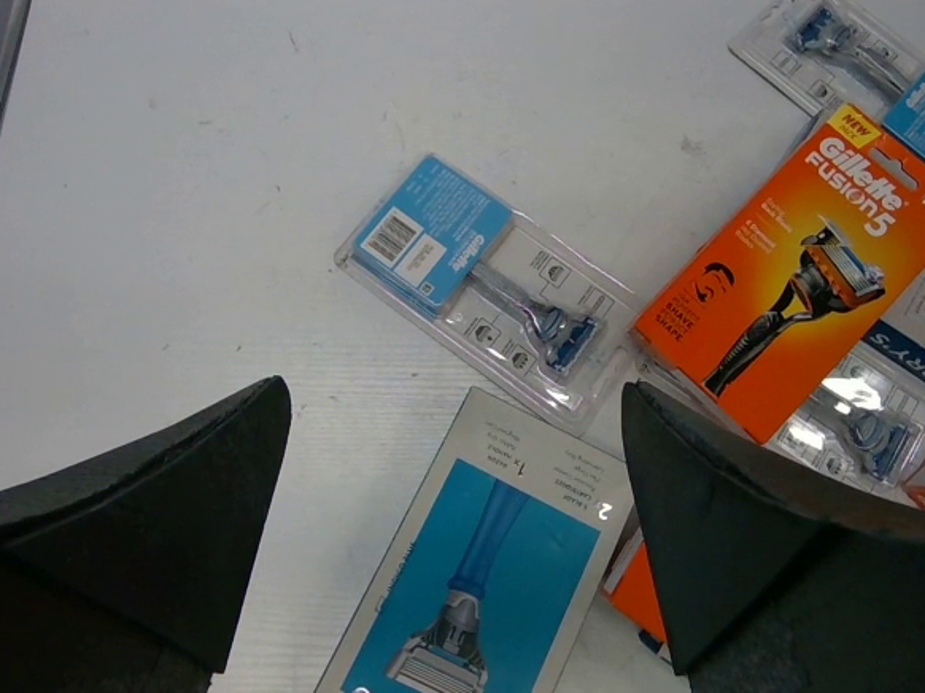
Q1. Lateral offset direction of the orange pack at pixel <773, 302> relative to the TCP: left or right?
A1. Right

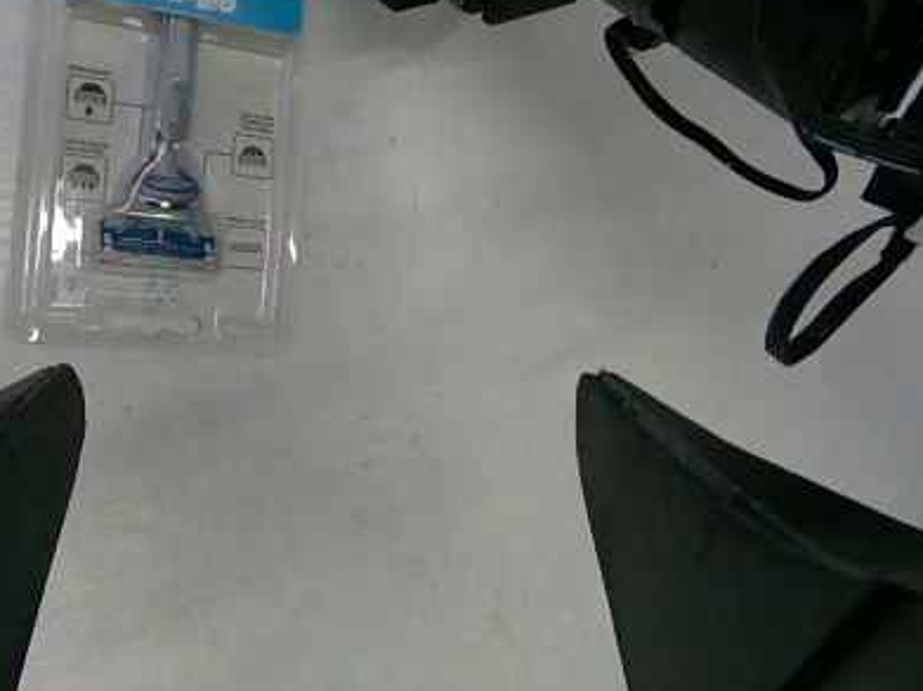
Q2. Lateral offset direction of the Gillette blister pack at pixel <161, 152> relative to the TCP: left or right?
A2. Left

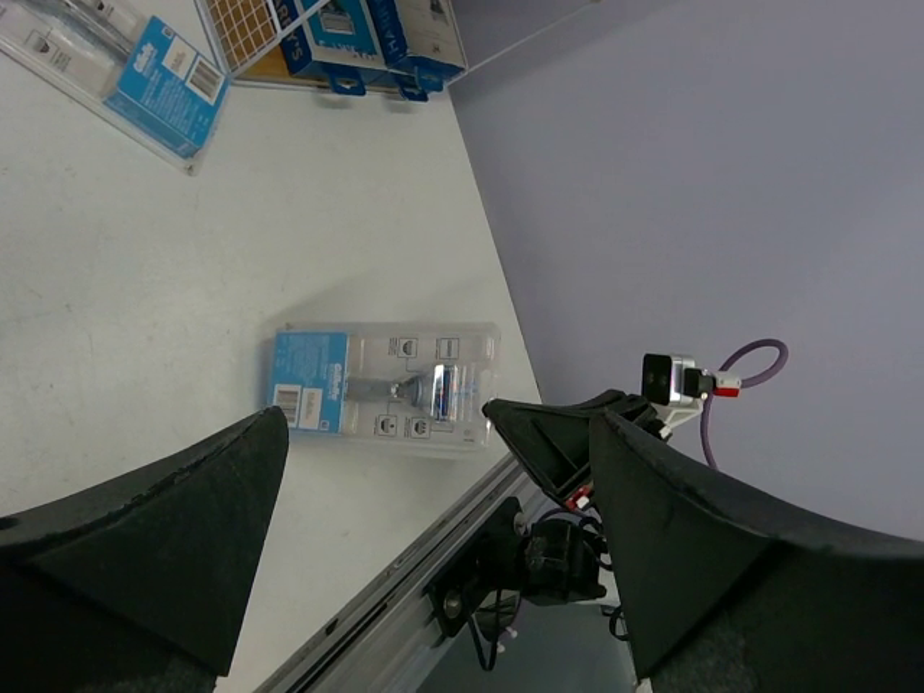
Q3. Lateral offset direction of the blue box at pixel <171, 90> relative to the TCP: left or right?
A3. Left

